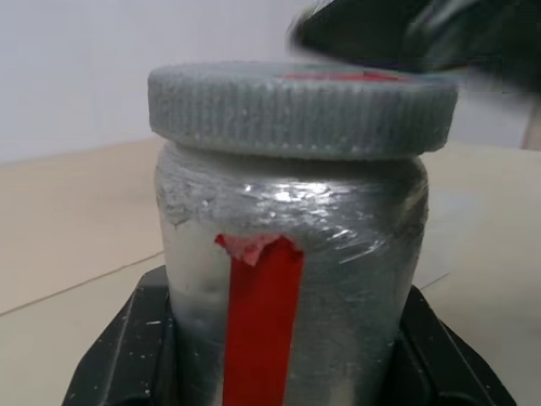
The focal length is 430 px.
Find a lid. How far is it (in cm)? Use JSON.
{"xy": [301, 106], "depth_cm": 5.2}
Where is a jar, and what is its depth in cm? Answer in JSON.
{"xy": [294, 345], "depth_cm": 6.2}
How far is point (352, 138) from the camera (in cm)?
5.3
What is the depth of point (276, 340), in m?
0.061
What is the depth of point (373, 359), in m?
0.066
